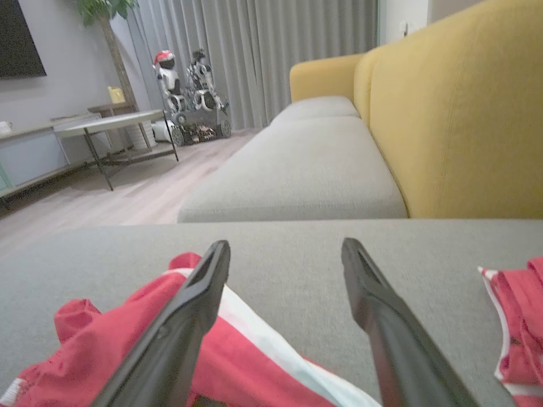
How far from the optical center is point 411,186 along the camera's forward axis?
608 millimetres

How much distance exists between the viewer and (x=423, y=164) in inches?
21.56

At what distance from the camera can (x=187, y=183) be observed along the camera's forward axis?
2024 millimetres

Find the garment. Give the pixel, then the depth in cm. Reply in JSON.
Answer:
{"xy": [106, 351], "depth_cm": 18.7}

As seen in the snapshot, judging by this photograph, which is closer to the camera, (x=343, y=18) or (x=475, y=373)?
(x=475, y=373)

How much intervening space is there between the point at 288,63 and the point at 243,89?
26.08 inches

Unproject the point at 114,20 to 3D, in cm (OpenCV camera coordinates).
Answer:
(-186.2, -217.1, 345.3)

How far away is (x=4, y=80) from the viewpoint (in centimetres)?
227.1

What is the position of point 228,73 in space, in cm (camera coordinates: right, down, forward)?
(-55.8, -167.8, 375.5)

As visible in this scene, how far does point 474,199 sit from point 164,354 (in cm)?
57.9

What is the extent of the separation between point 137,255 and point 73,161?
258.6 centimetres

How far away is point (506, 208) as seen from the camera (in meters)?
0.475

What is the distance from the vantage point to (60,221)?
169.7 cm

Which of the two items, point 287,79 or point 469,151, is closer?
point 469,151

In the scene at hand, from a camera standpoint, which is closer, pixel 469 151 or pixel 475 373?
pixel 475 373

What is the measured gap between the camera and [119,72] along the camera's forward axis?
3279 millimetres

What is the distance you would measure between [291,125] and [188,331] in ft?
4.625

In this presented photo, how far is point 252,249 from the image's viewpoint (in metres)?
0.396
